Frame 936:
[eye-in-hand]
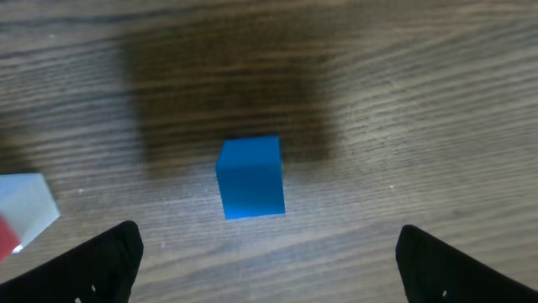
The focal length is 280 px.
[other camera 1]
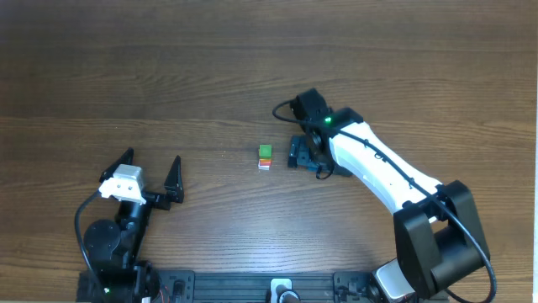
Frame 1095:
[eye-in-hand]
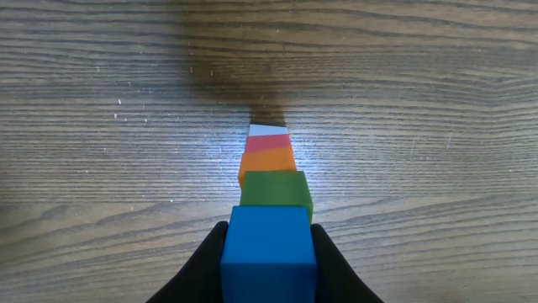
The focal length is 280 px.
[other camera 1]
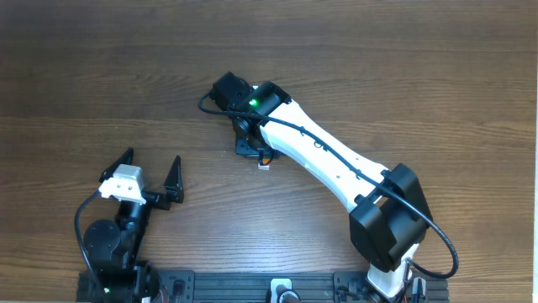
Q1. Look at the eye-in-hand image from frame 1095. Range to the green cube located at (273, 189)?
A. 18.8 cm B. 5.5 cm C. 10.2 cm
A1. C

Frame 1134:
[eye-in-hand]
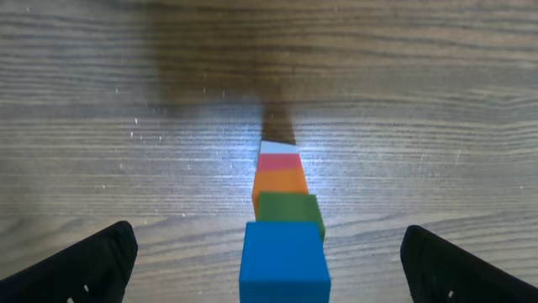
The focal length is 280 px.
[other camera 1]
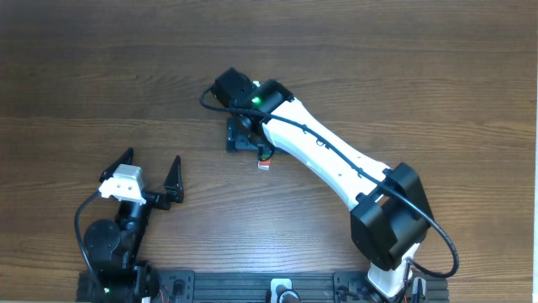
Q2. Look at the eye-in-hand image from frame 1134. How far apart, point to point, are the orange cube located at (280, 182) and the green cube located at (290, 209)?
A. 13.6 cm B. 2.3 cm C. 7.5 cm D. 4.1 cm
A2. B

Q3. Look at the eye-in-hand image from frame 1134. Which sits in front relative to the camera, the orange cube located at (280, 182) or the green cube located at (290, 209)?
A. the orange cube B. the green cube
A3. B

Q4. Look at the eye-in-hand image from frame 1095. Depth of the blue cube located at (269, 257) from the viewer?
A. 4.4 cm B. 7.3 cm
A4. B

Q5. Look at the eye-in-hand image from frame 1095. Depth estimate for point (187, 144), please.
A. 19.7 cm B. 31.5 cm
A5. A

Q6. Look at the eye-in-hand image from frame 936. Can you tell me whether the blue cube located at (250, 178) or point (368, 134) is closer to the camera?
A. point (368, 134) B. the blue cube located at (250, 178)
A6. B

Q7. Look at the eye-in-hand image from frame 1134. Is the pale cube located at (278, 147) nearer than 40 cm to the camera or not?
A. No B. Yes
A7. B

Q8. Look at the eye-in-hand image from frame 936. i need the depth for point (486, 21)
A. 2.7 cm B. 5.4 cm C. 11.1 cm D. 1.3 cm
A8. C

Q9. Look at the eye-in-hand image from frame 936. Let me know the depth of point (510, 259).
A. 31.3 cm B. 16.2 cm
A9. B

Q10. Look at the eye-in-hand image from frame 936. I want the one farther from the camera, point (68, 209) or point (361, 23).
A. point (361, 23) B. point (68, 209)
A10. B

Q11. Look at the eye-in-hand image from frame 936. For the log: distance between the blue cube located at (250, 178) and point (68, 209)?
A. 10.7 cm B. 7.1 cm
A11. A

